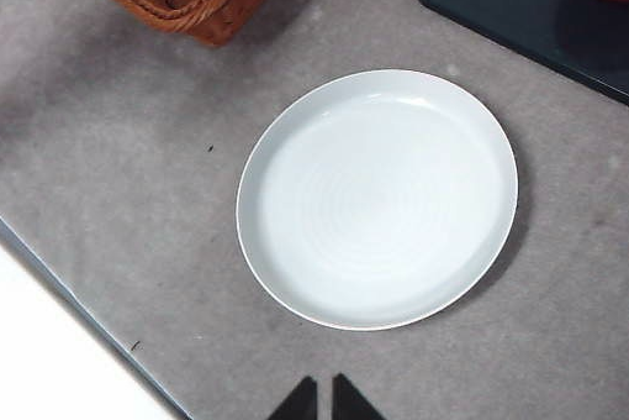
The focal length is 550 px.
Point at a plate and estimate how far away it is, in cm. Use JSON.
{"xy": [378, 198], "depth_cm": 37.5}
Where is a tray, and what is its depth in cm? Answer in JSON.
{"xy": [609, 40], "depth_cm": 36.4}
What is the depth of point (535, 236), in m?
0.341
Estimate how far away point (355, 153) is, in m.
0.390
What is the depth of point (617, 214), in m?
0.332
